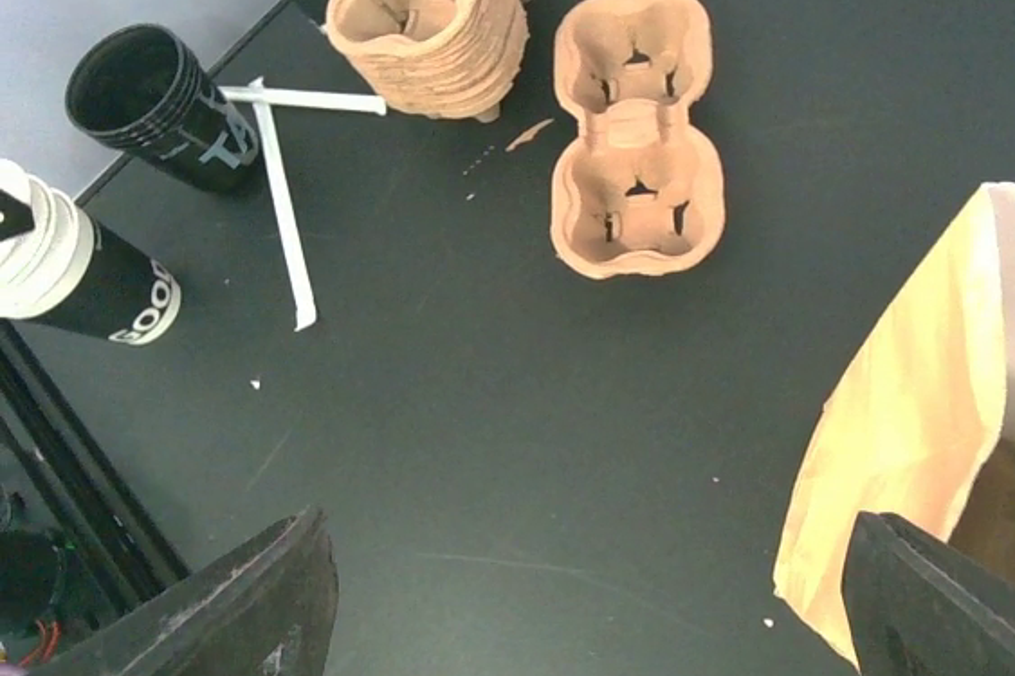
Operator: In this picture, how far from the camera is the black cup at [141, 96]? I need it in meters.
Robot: 0.512 m
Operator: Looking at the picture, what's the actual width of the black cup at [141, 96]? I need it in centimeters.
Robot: 7.6 cm
